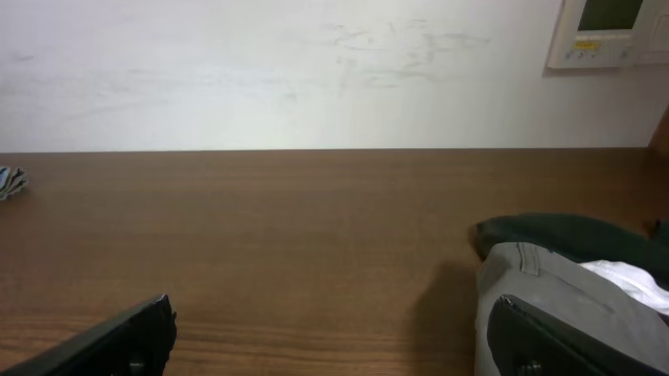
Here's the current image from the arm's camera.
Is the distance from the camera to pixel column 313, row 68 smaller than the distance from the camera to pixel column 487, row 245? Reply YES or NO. NO.
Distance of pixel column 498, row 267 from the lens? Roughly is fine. 25 cm.
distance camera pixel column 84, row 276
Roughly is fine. 36 cm.
